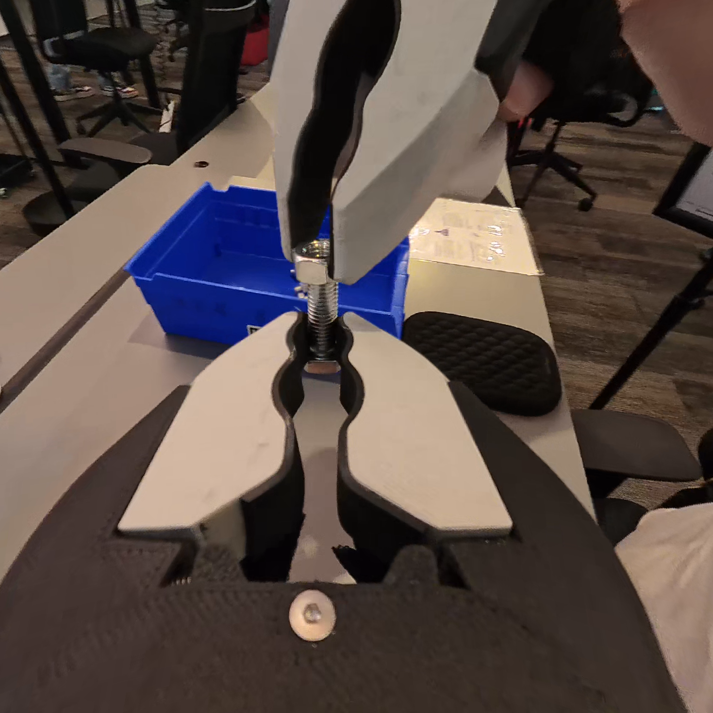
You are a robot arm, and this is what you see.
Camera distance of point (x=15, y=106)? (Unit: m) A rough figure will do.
It's 1.41 m away.
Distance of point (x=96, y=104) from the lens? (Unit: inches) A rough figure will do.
113 in or so.
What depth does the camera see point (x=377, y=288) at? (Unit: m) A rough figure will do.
It's roughly 0.55 m from the lens.
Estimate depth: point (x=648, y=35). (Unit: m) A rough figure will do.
Its depth is about 0.18 m.
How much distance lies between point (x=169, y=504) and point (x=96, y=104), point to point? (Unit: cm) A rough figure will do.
402 cm or so.
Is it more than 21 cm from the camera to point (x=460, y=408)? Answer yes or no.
No
